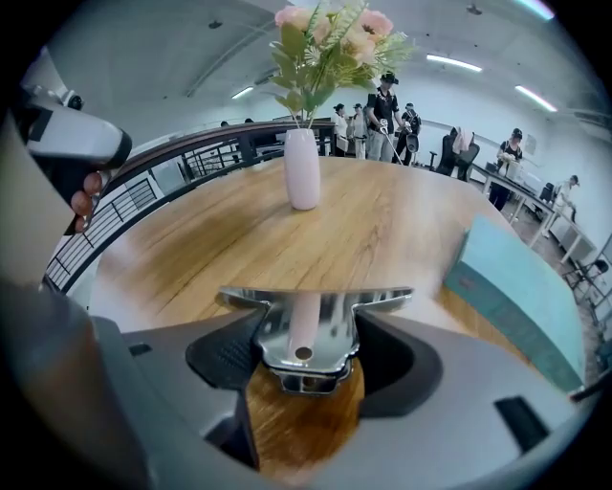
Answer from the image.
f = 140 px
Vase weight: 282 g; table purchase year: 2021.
1. Could you estimate how far the table at column 383, row 230 is from the camera?
7.5 in.
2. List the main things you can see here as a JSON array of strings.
["flowers", "pink vase", "wooden table", "teal box-shaped object", "metal clip", "gripper", "black railing", "people", "office chair", "ceiling lights"]
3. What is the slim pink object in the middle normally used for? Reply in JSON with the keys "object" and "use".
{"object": "vase", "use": "holding flowers"}
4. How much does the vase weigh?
The vase weighs 282 g.
5. How far does the surface at column 207, row 143 lie from the point of view of this shot?
21.3 in.
6. What's the distance from my viewpoint to the surface at column 316, row 127?
50.8 in.
7. what depth is the surface at column 198, row 189 at
17.7 in.
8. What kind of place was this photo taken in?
It was taken indoors, in a large room with pale walls and strip lights on the ceiling.
